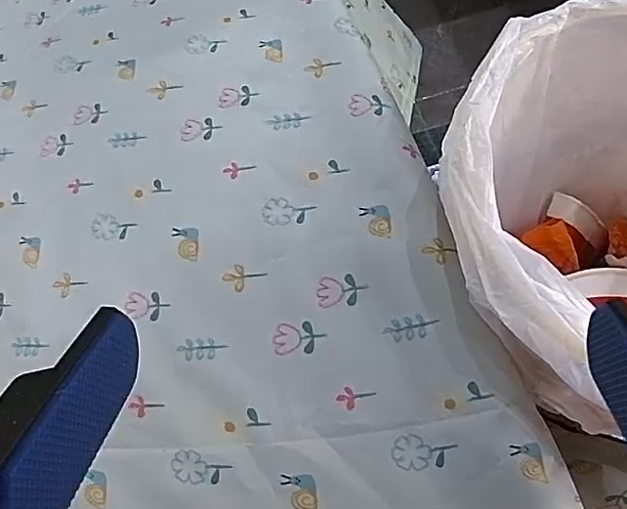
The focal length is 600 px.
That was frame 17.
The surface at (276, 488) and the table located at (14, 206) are 22.3 cm apart.
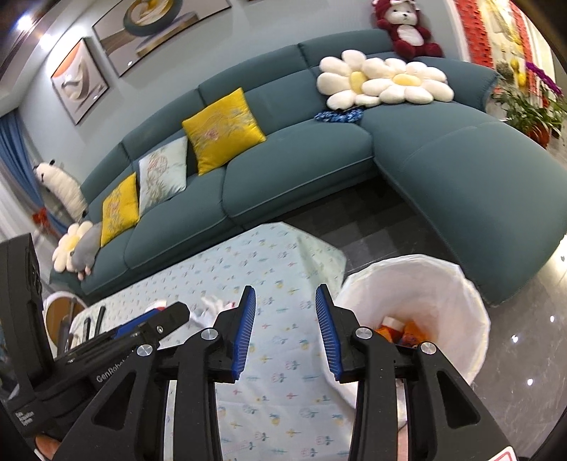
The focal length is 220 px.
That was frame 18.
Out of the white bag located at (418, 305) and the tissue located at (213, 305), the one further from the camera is the tissue.
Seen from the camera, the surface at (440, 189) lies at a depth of 48.1 cm.
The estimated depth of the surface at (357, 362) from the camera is 6.7 cm.
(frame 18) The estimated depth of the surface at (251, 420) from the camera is 25.5 cm.
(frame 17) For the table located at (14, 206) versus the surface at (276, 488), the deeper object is the table located at (14, 206).
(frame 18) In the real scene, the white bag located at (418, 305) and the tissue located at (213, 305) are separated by 43.2 cm, point to point.
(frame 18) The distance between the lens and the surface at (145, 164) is 116.0 cm.
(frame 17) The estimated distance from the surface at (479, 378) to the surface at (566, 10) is 20.8 cm.
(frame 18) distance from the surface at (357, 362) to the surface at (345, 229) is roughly 100.9 cm
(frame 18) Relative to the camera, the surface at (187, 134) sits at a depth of 116.4 cm.
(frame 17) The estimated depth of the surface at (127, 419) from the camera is 27.1 cm.
